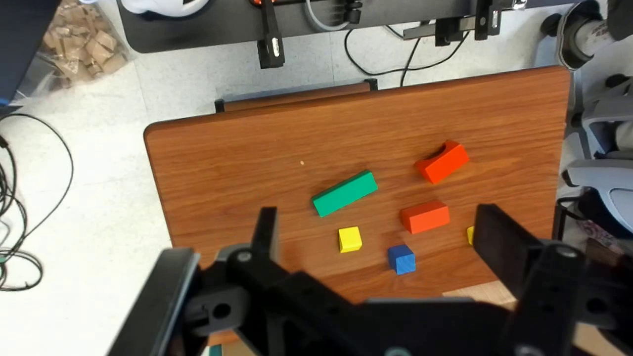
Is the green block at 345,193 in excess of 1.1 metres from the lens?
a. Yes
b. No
b. No
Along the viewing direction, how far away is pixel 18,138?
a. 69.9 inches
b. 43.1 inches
b. 43.1 inches
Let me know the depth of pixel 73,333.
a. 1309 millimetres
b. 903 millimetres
a. 1309 millimetres
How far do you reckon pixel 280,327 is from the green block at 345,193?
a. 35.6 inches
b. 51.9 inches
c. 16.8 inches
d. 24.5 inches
c. 16.8 inches
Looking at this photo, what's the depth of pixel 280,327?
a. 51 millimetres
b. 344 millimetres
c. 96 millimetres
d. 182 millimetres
c. 96 millimetres
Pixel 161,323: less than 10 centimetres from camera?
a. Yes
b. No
a. Yes
